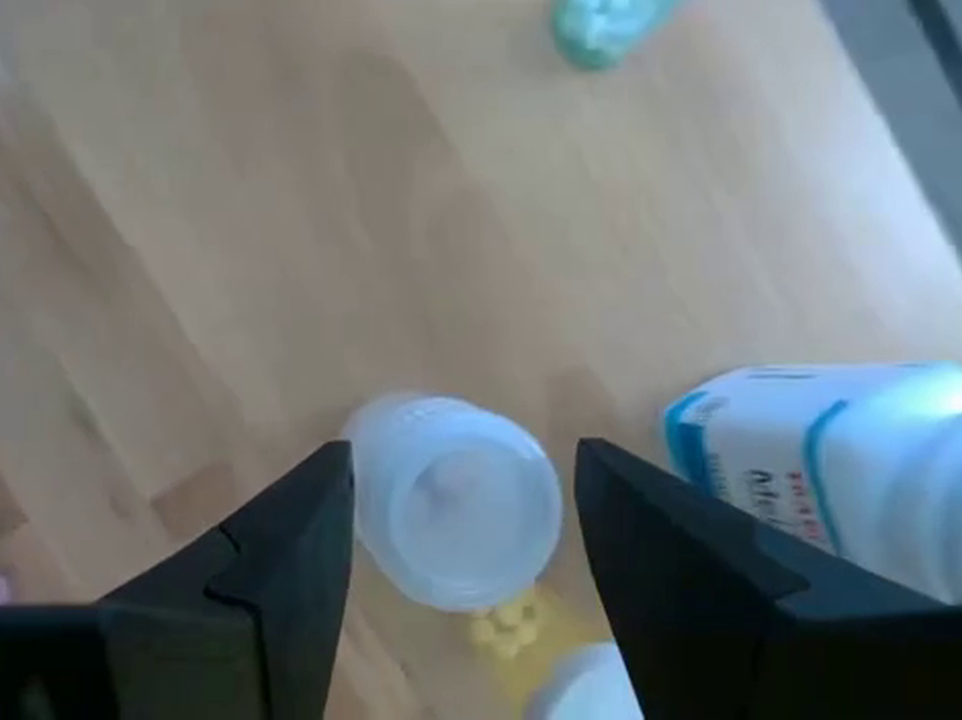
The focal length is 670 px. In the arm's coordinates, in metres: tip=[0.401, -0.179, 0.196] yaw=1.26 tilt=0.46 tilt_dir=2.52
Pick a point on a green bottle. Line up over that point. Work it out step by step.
Green bottle: pixel (604, 17)
Spot straight below the gripper: (422, 443)
Gap right in the image ≈ 0.043 m
Gap up in the image ≈ 0.105 m
Image right, in the arm's axes = (cos(yaw), sin(yaw)) = (cos(1.26), sin(1.26)) = (0.306, 0.952)
Image up, in the arm's axes = (-sin(yaw), cos(yaw)) = (-0.952, 0.306)
Move = gap right · image right + gap up · image up = 0.043 · (0.306, 0.952) + 0.105 · (-0.952, 0.306) = (-0.087, 0.073) m
Goal = tip + move = (0.401, -0.179) + (-0.087, 0.073) = (0.314, -0.106) m
Distance to move = √((-0.087)² + 0.073²) = 0.114 m
Lined up before moving (within 0.02 m)? 0.114 ≥ 0.02, so no
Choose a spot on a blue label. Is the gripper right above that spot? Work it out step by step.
Blue label: pixel (778, 459)
Spot straight below the gripper: (422, 443)
Gap right in the image ≈ 0.063 m
Gap up in the image ≈ -0.001 m
Image right, in the arm's axes = (cos(yaw), sin(yaw)) = (cos(1.26), sin(1.26)) = (0.306, 0.952)
Image up, in the arm's axes = (-sin(yaw), cos(yaw)) = (-0.952, 0.306)
Move = gap right · image right + gap up · image up = 0.063 · (0.306, 0.952) + (-0.001) · (-0.952, 0.306) = (0.020, 0.060) m
Goal = tip + move = (0.401, -0.179) + (0.020, 0.060) = (0.421, -0.119) m
Distance to move = √(0.020² + 0.060²) = 0.063 m
Lined up (within 0.02 m)? 0.063 ≥ 0.02, so no
